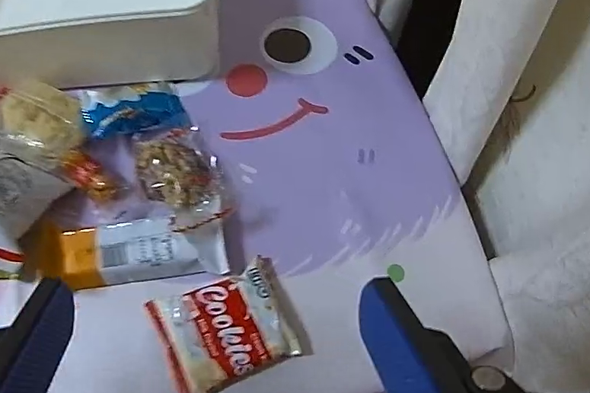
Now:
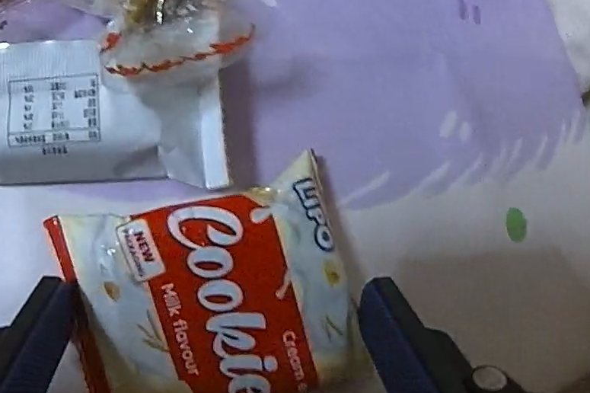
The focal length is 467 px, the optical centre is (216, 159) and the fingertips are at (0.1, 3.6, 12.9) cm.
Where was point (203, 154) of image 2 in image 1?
[218, 260]
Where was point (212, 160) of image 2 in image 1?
[221, 262]
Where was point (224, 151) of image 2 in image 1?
[226, 258]
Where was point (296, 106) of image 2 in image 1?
[264, 231]
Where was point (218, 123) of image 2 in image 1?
[222, 246]
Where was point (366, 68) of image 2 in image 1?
[299, 206]
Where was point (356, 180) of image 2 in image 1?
[294, 262]
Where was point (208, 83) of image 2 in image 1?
[217, 229]
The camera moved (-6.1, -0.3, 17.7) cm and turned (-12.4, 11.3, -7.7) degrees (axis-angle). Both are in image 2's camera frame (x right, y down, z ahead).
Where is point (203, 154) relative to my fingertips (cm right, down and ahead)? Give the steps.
In image 1: (218, 260)
Lens distortion: small
Corrected for the turn = (218, 260) rotated by (12.4, -11.3, 7.7) degrees = (119, 152)
Parallax in x = 119 − 203 = -84 px
Pixels from centre = 119 − 216 = -97 px
Depth = (focal length × move right − pixels from centre × move ahead) / parallax = (467 × (-6.1) − (-97) × 17.7) / (-84) = (-2848.7 − (-1716.9)) / (-84) = -1131.8 / (-84) = 13.5 cm
Right of the camera = (x − centre x) × depth / focal length = (203 − 216) × 13.5 / 467 = -0.4 cm
Down from the camera = (y − centre y) × depth / focal length = (154 − 159) × 13.5 / 467 = -0.1 cm
Offset = (right, down, depth) − fingertips = (-0.4, -0.1, 13.5) − (0.1, 3.6, 12.9) = (-0.5, -3.7, 0.6) cm
Would the fingertips close on that exact spot? no
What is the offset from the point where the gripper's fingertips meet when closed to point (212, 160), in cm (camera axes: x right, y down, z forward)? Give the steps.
In image 1: (221, 262)
Lens distortion: small
Corrected for the turn = (221, 262) rotated by (12.4, -11.3, 7.7) degrees = (122, 154)
Parallax in x = 122 − 212 = -90 px
Pixels from centre = 122 − 216 = -94 px
Depth = (focal length × move right − pixels from centre × move ahead) / parallax = (467 × (-6.1) − (-94) × 17.7) / (-90) = (-2848.7 − (-1663.8)) / (-90) = -1184.9 / (-90) = 13.2 cm
Right of the camera = (x − centre x) × depth / focal length = (212 − 216) × 13.2 / 467 = -0.1 cm
Down from the camera = (y − centre y) × depth / focal length = (160 − 159) × 13.2 / 467 = 0.0 cm
Offset = (right, down, depth) − fingertips = (-0.1, 0.0, 13.2) − (0.1, 3.6, 12.9) = (-0.2, -3.6, 0.3) cm
Would the fingertips close on that exact spot? no
